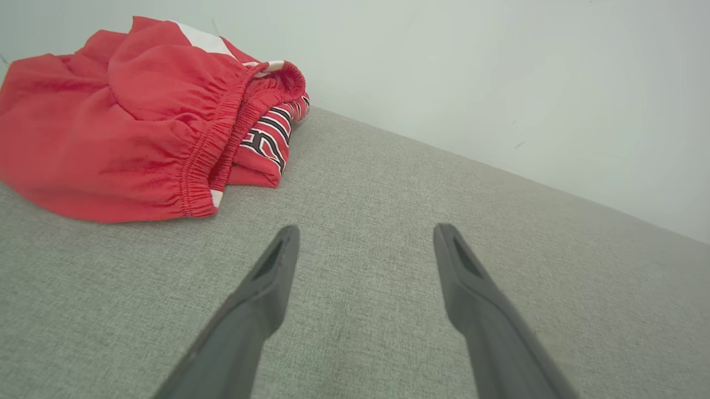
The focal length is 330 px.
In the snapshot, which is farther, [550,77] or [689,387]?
[550,77]

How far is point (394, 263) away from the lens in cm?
24.5

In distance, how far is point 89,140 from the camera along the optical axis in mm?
200

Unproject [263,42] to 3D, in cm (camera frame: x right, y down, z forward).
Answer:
(-16.3, -27.9, 60.6)

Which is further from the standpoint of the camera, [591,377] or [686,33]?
[686,33]

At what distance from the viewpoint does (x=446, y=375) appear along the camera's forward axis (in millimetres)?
188

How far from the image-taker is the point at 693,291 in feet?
1.074

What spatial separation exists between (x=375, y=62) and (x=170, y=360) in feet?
1.822

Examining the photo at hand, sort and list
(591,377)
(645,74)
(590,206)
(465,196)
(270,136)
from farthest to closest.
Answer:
(645,74) > (590,206) > (465,196) > (270,136) > (591,377)

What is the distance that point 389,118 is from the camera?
63.8 cm

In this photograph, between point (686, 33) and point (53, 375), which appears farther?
point (686, 33)

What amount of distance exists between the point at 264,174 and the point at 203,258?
91 mm

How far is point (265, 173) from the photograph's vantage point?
0.903 feet

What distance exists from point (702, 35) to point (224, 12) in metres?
0.788

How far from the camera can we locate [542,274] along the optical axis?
0.276 metres

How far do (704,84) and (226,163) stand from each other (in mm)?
758

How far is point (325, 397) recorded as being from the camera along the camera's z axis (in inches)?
6.51

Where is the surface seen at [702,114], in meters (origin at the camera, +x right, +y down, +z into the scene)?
(0.614, -0.152, 0.545)

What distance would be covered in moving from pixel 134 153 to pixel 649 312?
432 millimetres

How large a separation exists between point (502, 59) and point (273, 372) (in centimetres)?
58.9

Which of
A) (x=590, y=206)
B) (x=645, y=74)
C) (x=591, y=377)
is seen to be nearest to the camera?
(x=591, y=377)

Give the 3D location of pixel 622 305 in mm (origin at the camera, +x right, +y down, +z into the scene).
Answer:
(239, 94, 273)

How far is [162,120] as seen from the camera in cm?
21.8
